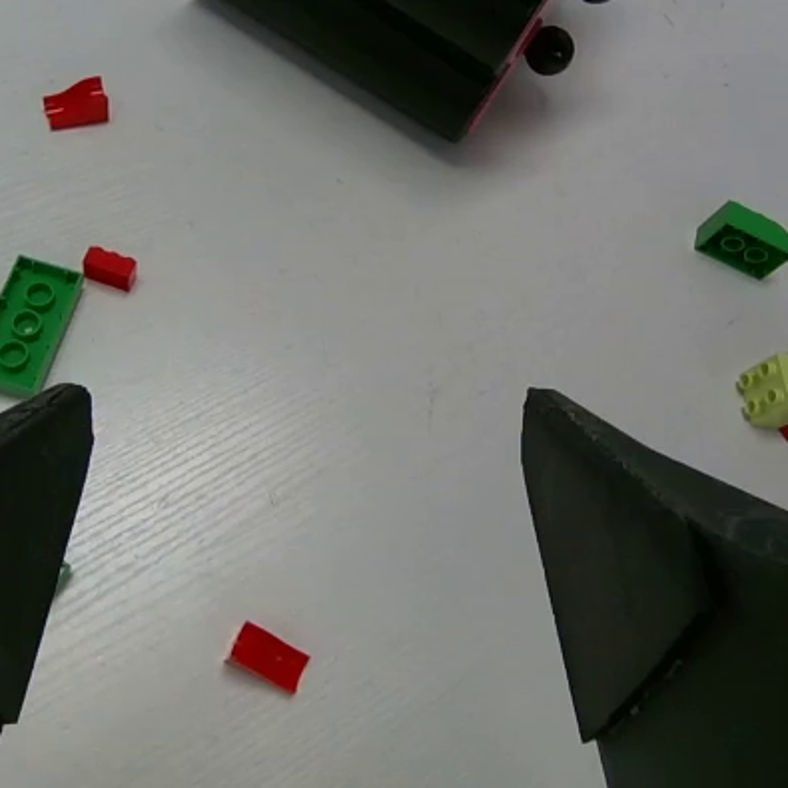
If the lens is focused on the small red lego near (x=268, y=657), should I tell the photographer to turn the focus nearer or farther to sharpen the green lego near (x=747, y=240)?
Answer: farther
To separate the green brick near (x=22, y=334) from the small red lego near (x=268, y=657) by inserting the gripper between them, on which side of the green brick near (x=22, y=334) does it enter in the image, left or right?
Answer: right
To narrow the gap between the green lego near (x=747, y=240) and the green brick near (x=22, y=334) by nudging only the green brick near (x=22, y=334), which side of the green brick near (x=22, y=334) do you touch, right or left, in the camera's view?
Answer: left
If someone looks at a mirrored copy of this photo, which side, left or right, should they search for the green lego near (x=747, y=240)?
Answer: left
